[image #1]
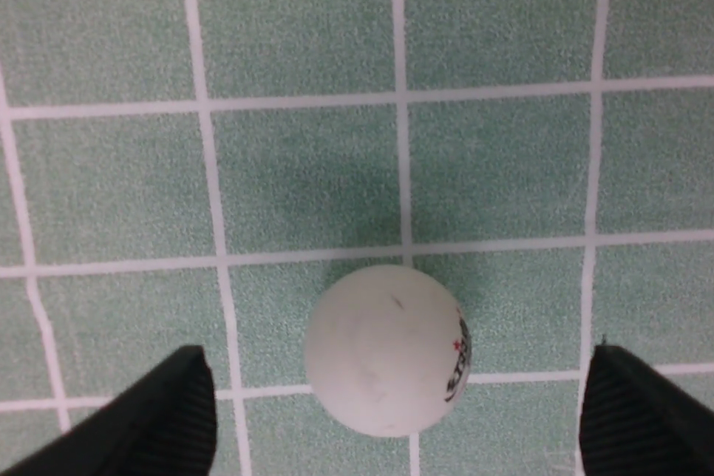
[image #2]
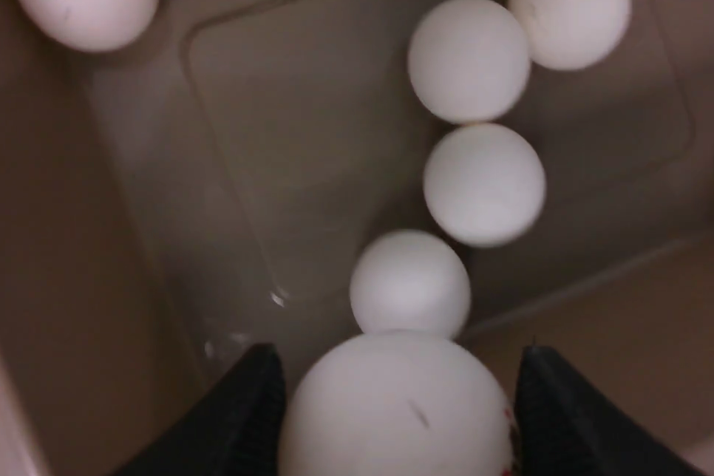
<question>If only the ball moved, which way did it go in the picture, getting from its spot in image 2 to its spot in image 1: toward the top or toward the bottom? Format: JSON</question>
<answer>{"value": "toward the bottom"}</answer>
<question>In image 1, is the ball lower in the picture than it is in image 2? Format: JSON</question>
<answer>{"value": "yes"}</answer>
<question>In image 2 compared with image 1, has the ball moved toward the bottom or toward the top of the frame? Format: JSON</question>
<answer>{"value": "toward the top"}</answer>
